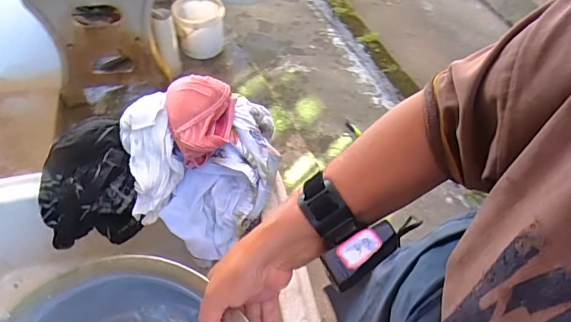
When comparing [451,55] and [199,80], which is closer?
[199,80]

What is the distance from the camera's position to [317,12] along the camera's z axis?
247.7cm

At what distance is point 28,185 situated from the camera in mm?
655

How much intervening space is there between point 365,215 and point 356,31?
2072 mm

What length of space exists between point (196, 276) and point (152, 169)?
20.7cm

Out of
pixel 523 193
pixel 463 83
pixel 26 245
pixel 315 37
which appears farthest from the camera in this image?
pixel 315 37

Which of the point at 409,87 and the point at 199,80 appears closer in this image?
the point at 199,80

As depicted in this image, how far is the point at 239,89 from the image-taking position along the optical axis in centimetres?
195.7

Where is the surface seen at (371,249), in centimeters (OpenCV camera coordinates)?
(7.4, 7.6, 38.1)

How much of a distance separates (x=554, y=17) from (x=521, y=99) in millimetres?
51

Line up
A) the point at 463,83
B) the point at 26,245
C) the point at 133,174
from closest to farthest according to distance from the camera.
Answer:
the point at 463,83, the point at 133,174, the point at 26,245

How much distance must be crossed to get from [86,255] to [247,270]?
19.12 inches

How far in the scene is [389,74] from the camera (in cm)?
208.8

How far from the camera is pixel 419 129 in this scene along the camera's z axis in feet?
1.250

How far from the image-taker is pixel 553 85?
25.9 cm

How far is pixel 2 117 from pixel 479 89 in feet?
6.620

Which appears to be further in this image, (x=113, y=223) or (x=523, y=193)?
(x=113, y=223)

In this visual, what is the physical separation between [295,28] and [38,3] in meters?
1.296

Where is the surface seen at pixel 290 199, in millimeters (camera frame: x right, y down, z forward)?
(5, 36, 410)

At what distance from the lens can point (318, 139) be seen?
1.842 m

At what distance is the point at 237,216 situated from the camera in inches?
23.63

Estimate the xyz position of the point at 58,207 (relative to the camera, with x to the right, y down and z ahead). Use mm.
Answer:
(-308, 63, 606)

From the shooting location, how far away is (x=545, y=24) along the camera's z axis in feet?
0.898
